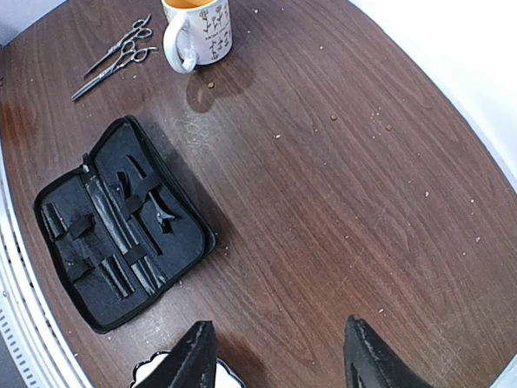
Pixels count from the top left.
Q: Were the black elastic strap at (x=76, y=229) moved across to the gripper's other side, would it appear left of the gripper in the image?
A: no
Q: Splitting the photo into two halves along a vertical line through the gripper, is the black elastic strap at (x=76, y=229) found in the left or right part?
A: left
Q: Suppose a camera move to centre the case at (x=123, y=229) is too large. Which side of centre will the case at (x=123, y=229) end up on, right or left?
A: right
